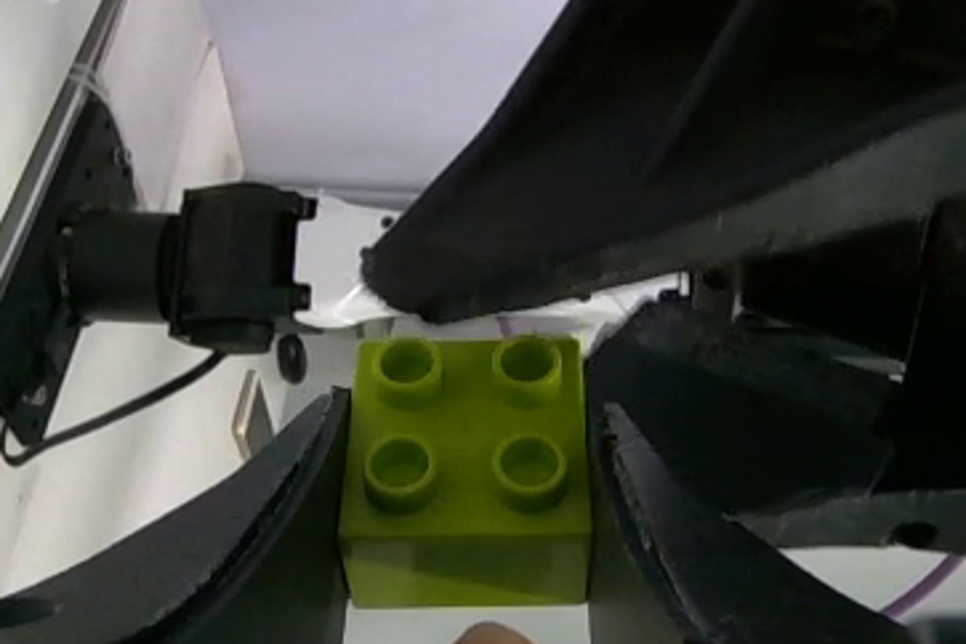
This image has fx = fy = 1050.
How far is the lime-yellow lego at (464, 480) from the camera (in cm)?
13.6
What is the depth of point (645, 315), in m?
0.200
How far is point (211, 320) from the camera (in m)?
0.537
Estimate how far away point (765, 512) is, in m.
0.160
